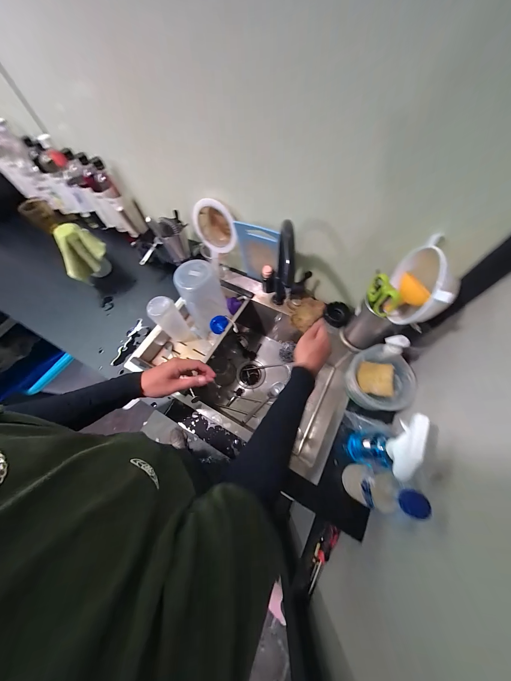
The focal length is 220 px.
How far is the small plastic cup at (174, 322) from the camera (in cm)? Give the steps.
Edges: (155, 297), (184, 342)
Real size parallel to the image plane ≈ 15.9 cm
Size in the image = √((184 − 155)² + (342 − 297)²) = 54 px
Distance from the camera = focal length × real size / size in the image = 220 × 15.9 / 54 = 64.8 cm
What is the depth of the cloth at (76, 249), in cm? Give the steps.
Edges: (77, 224), (77, 280)
Real size parallel to the image plane ≈ 17.8 cm
Size in the image = 280 − 224 = 56 px
Distance from the camera = focal length × real size / size in the image = 220 × 17.8 / 56 = 69.9 cm
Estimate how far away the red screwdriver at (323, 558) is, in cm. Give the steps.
Edges: (338, 530), (308, 595)
Real size parallel to the image plane ≈ 17.9 cm
Size in the image = √((338 − 308)² + (595 − 530)²) = 72 px
Distance from the camera = focal length × real size / size in the image = 220 × 17.9 / 72 = 54.7 cm
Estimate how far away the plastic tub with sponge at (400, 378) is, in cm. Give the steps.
Edges: (344, 377), (415, 377)
Real size parallel to the image plane ≈ 17.1 cm
Size in the image = 415 − 344 = 71 px
Distance from the camera = focal length × real size / size in the image = 220 × 17.1 / 71 = 53.0 cm
